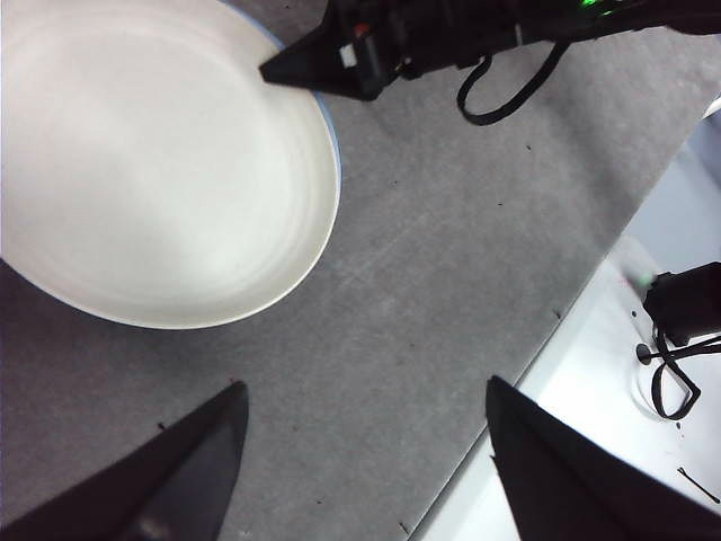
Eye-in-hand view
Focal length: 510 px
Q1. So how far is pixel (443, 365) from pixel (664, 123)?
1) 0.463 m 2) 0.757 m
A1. 1) 0.463 m

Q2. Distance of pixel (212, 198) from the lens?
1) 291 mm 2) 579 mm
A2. 1) 291 mm

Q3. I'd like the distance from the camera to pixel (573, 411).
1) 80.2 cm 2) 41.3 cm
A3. 2) 41.3 cm

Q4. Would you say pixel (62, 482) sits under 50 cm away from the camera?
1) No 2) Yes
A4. 2) Yes

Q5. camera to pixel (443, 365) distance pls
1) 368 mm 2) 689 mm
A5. 1) 368 mm

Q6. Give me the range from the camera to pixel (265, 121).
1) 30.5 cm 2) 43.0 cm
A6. 1) 30.5 cm

